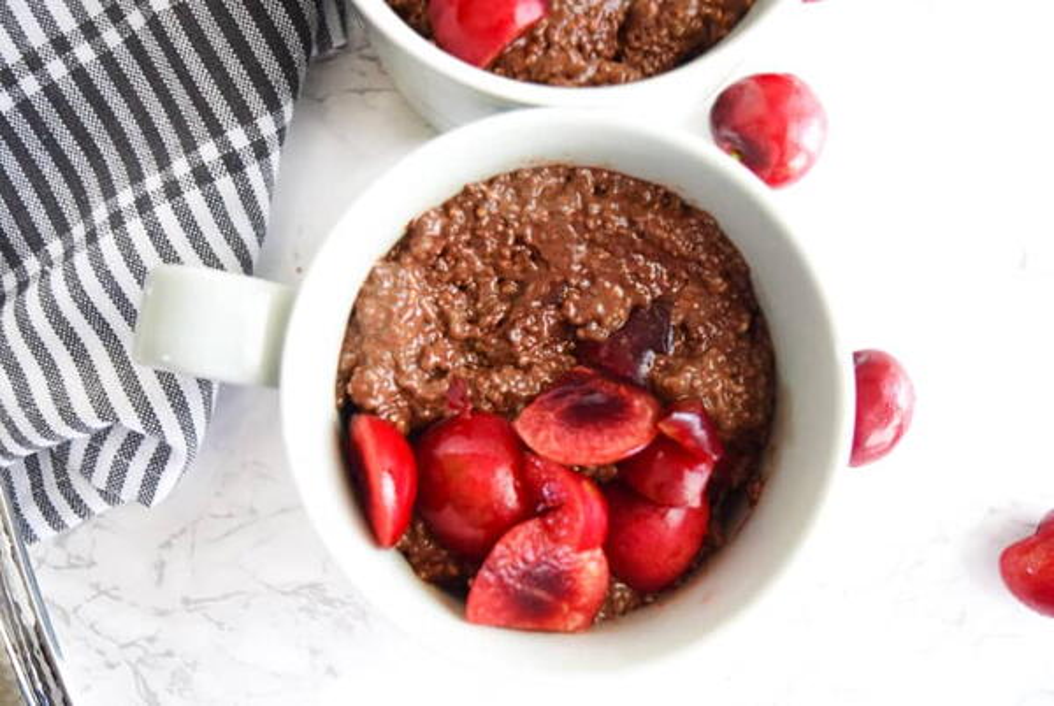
depth of the mug rim at column 311, row 346 - 39 centimetres
the halved cherry at column 589, row 420 camera range - 40 centimetres
depth to the chocolate chia pudding at column 548, row 306 - 41 centimetres
the white ceramic mug at column 327, row 301 depth value - 39 centimetres
est. distance the chocolate chia pudding at column 548, row 306 to the white mug handle at column 213, row 325 - 6 centimetres
the white mug handle at column 213, row 325 distance to camera - 38 centimetres
camera depth of the whole red cherry at column 469, row 482 - 40 centimetres
